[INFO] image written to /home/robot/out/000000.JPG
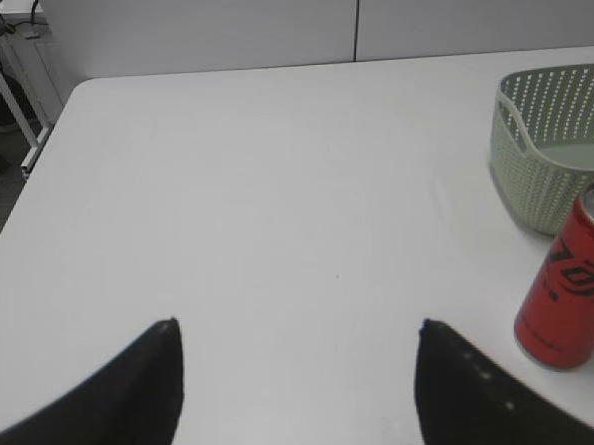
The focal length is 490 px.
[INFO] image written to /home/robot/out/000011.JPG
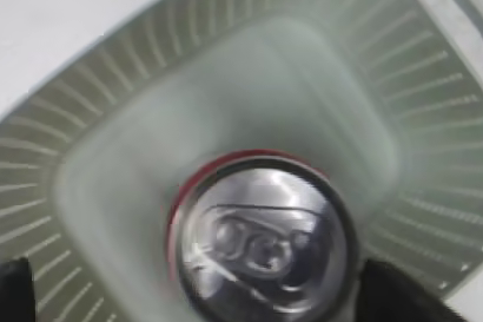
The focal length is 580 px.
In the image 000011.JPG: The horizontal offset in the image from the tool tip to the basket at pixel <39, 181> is 7.5 cm to the left.
